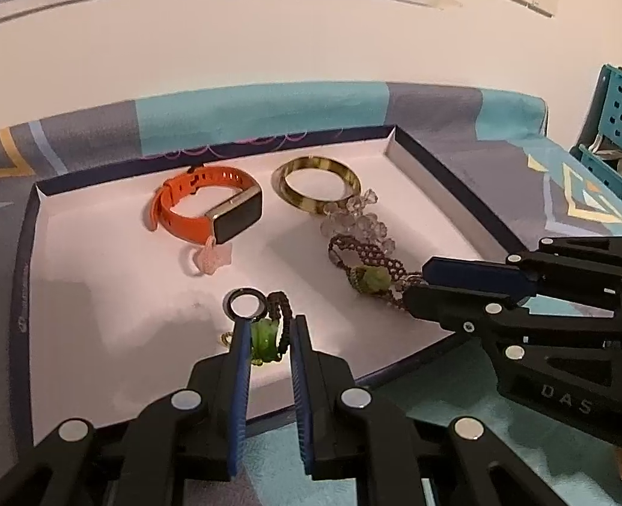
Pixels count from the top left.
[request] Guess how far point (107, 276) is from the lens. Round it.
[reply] 19cm
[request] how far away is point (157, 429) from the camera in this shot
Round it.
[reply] 6cm
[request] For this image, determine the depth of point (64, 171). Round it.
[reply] 26cm
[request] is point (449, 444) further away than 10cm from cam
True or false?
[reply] False
